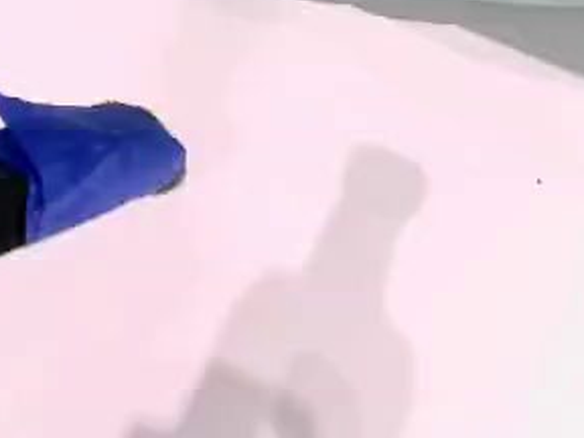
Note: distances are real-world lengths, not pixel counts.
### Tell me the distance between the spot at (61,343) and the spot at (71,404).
about 1.4 centimetres

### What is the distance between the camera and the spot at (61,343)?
about 18.0 centimetres

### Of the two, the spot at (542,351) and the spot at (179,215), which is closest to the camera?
the spot at (542,351)

